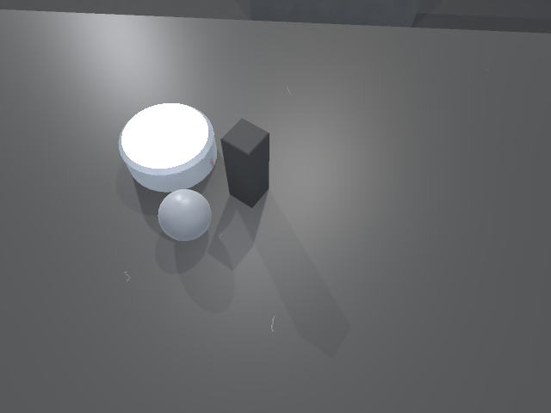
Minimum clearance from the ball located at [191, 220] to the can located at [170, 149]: 0.016 m
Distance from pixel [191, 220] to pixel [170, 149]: 0.076 m
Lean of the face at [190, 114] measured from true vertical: 90°
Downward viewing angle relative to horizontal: 60°
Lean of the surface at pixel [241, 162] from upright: 0°
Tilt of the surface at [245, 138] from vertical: 90°
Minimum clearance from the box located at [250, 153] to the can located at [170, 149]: 0.028 m
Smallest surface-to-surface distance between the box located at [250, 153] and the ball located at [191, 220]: 0.026 m
